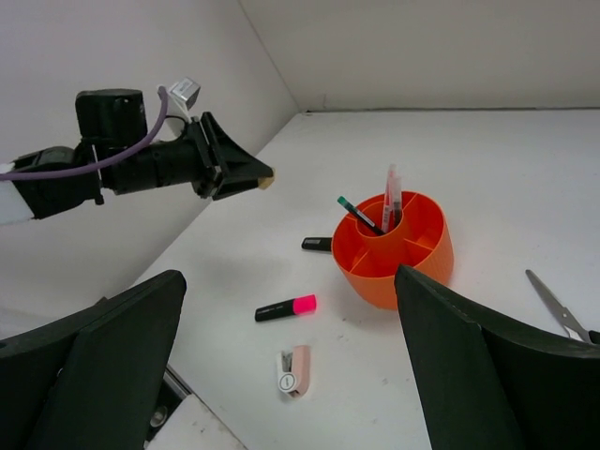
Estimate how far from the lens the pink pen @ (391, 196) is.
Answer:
44.9 centimetres
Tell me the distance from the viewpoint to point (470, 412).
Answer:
8.4 centimetres
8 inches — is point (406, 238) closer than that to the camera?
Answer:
no
